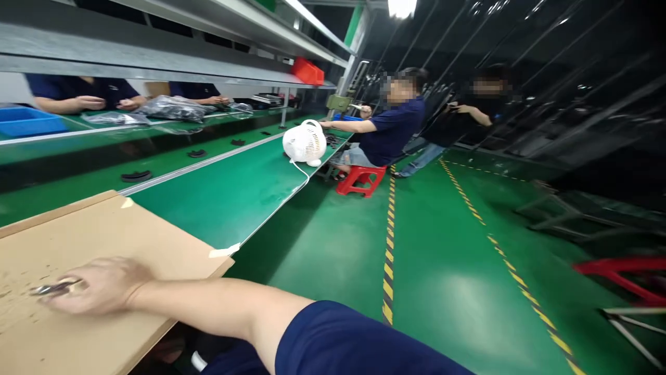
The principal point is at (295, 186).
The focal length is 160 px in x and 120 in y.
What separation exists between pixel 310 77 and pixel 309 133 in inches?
31.02

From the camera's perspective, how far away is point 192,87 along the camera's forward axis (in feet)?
4.84

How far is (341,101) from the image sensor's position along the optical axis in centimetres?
129.0

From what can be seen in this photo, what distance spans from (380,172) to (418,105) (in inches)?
29.89

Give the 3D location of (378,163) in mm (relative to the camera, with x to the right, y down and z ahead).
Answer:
(786, -290, 1544)

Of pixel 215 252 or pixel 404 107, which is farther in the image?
pixel 404 107

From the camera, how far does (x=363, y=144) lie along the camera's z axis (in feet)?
4.78

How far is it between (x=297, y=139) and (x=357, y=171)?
112.3cm

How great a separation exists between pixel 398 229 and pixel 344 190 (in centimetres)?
70.5

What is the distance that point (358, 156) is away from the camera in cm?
146.7

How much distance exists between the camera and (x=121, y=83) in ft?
3.53

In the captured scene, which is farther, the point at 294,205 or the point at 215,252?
the point at 294,205

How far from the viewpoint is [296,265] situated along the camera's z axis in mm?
1039

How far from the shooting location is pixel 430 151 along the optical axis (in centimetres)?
199.3

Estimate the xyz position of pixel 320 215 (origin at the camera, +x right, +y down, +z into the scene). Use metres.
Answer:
(0.209, 0.324, 1.395)

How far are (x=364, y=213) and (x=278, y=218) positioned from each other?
925 mm

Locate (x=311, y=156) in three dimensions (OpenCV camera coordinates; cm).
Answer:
(6.9, -17.9, 73.8)

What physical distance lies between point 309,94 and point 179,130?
191.14 inches

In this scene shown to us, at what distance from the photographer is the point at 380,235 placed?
1425mm

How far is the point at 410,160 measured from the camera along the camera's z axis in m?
2.26
